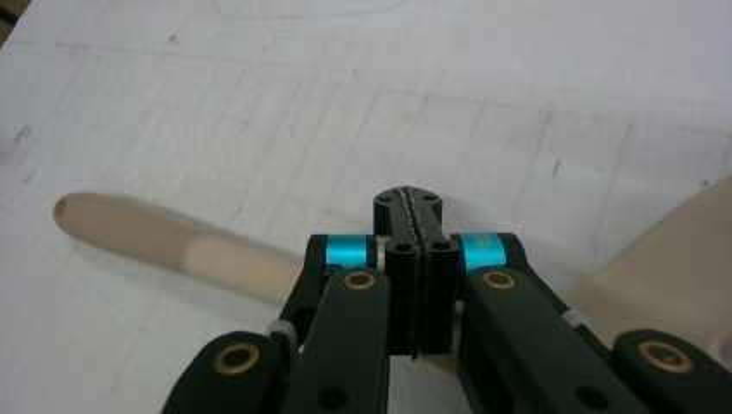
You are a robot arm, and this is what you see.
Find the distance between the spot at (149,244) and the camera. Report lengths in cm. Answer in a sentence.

The distance between the lens and the spot at (149,244) is 14.6 centimeters.

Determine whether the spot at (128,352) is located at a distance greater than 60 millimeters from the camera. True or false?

true

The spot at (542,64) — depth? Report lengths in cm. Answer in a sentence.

The estimated depth of the spot at (542,64) from the camera is 10.8 centimeters.

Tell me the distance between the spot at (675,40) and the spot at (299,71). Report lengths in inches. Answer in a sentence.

The real-world distance between the spot at (675,40) and the spot at (299,71) is approximately 4.9 inches.

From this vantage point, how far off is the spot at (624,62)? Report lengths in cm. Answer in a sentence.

The spot at (624,62) lies at roughly 9.8 centimeters from the camera.

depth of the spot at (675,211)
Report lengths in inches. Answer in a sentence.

From the viewpoint of this photo, the spot at (675,211) is 3.2 inches away.

